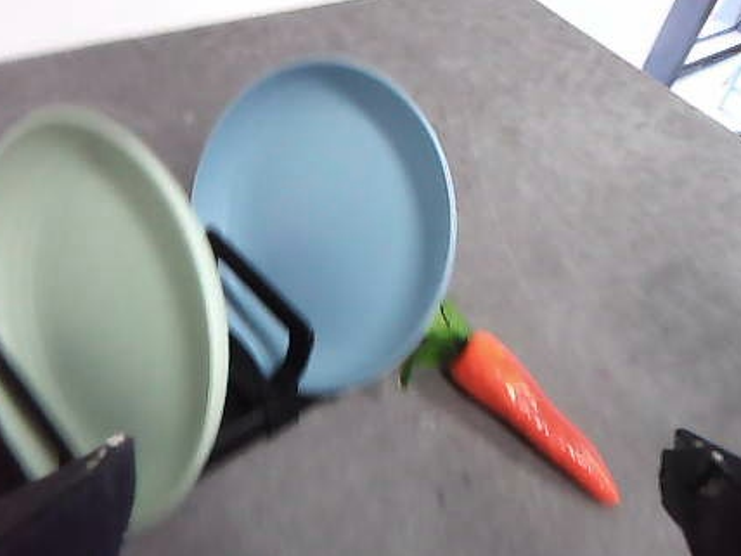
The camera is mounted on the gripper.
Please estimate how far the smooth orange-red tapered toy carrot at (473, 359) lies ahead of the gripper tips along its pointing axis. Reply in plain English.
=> The axial distance from the jaws to the smooth orange-red tapered toy carrot at (473, 359) is 36.9 centimetres.
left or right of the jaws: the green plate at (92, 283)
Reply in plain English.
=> Horizontally, the green plate at (92, 283) is offset from the gripper to the left.
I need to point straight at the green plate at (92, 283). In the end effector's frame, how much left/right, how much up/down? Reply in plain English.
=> The in-plane displacement from the gripper axis to the green plate at (92, 283) amounts to 16.4 centimetres to the left and 6.5 centimetres down.
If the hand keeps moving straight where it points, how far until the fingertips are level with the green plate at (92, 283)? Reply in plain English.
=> Counting only the direction the gripper points, the green plate at (92, 283) is ahead of the jaw tips by 27.7 centimetres.
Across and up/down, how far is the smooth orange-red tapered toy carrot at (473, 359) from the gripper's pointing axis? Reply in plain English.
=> In gripper coordinates, pointing the fingers straight at the smooth orange-red tapered toy carrot at (473, 359) calls for a shift of 4.7 centimetres to the right and 15.2 centimetres down.
